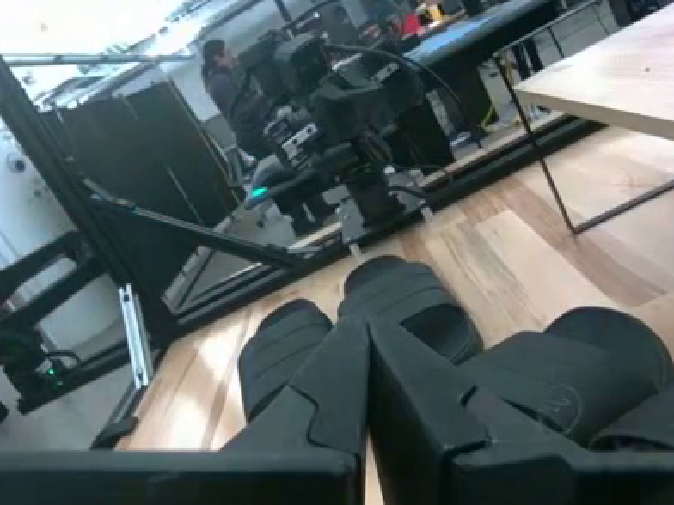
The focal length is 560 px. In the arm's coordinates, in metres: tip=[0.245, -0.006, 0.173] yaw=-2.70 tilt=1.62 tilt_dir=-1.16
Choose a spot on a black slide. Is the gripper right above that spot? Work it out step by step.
Black slide: at (293, 332)
Spot straight below the gripper: below the image
Error right in the image ≈ -0.105 m
Error up in the image ≈ 0.365 m
Image right, in the arm's axes = (cos(yaw), sin(yaw)) = (cos(-2.70), sin(-2.70)) = (-0.904, -0.427)
Image up, in the arm's axes = (-sin(yaw), cos(yaw)) = (0.427, -0.904)
Move = error right × image right + error up × image up = -0.105 × (-0.904, -0.427) + 0.365 × (0.427, -0.904) = (0.251, -0.285) m
New position = tip + move = (0.245, -0.006) + (0.251, -0.285) = (0.496, -0.291) m
Distance to move = √(0.251² + (-0.285)²) = 0.380 m
Lined up (within 0.02 m)? 0.380 ≥ 0.02, so no
